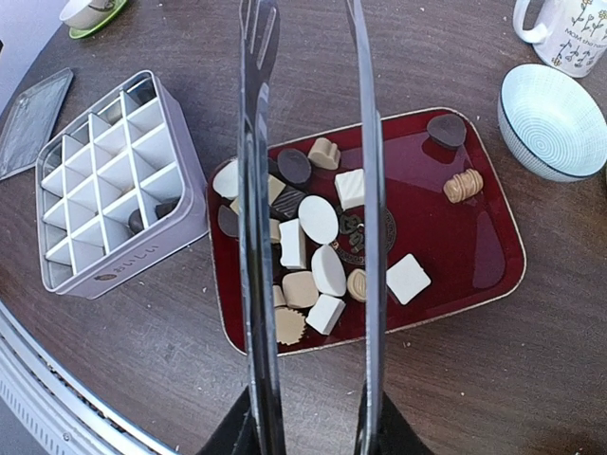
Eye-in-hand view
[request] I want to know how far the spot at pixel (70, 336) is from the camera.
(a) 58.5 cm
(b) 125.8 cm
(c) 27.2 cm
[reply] (c) 27.2 cm
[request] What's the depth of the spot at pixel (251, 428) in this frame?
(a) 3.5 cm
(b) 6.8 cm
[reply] (b) 6.8 cm
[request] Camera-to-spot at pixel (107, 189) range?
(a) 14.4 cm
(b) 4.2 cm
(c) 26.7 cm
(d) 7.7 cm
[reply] (c) 26.7 cm
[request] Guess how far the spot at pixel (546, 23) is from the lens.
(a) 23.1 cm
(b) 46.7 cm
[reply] (a) 23.1 cm
